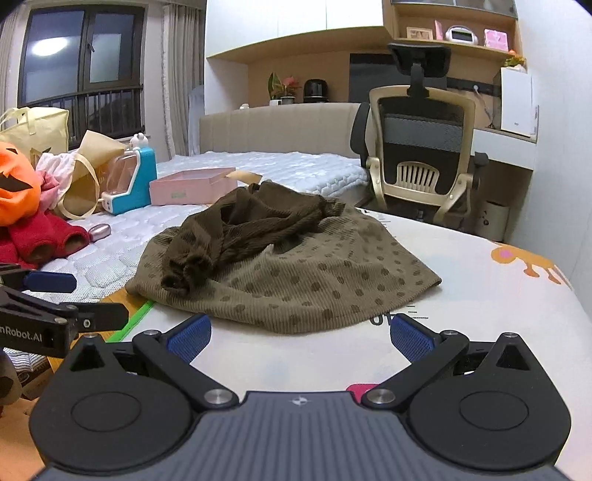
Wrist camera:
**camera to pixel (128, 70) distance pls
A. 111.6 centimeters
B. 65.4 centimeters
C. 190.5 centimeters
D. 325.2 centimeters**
C

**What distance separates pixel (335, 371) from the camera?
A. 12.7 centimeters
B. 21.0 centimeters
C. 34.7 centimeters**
B

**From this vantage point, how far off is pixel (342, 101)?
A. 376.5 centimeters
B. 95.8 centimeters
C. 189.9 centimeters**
C

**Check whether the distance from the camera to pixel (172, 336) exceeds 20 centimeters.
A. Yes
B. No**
B

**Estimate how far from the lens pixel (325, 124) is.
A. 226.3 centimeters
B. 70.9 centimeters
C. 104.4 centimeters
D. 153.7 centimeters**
D

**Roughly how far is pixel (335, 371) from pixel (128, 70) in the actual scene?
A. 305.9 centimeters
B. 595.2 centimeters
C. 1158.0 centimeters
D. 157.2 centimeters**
A

